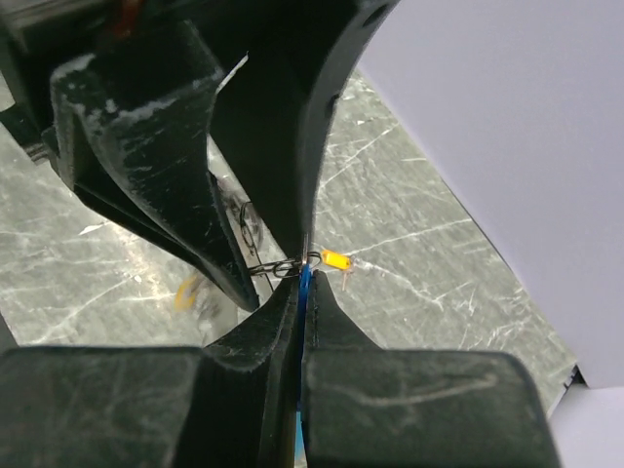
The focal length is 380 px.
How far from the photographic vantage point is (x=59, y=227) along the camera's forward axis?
1.519 ft

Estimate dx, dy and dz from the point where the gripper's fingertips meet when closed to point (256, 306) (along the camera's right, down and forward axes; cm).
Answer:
(-2.0, 1.2, 0.8)

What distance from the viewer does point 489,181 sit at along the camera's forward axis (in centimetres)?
70.7

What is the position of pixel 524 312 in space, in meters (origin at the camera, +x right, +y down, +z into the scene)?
(0.379, 0.149, 0.704)

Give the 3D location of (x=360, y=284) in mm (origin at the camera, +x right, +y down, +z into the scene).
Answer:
(63, 81, 594)

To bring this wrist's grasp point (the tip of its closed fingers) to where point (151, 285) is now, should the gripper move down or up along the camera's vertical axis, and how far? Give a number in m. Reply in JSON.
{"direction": "down", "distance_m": 0.048}

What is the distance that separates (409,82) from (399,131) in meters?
0.094

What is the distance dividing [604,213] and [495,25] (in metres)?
0.333

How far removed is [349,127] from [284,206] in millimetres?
616

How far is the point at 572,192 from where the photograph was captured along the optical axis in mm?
604

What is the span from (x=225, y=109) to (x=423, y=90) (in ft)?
2.241

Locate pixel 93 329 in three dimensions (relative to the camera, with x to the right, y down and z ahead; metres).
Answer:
(-0.258, 0.111, 0.434)

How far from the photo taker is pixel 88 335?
429 millimetres

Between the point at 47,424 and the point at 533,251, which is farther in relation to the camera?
the point at 533,251

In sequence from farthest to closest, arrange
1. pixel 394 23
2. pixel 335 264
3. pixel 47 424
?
1. pixel 394 23
2. pixel 335 264
3. pixel 47 424

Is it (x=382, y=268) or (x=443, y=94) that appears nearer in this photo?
(x=382, y=268)

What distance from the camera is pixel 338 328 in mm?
90

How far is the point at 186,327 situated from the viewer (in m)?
0.473

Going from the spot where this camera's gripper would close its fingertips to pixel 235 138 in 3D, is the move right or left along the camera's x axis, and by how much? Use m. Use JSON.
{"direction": "left", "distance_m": 0.025}

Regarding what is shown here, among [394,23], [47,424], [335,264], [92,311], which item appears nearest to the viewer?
[47,424]

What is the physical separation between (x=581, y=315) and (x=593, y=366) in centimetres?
10.2

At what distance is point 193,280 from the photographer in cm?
50.0

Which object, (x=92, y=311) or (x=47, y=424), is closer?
(x=47, y=424)

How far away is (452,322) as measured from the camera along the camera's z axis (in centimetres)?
63.4

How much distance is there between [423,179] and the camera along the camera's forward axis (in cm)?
74.6

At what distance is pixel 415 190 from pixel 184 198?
2.202 ft

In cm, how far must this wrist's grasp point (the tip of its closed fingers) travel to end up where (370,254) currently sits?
48.3
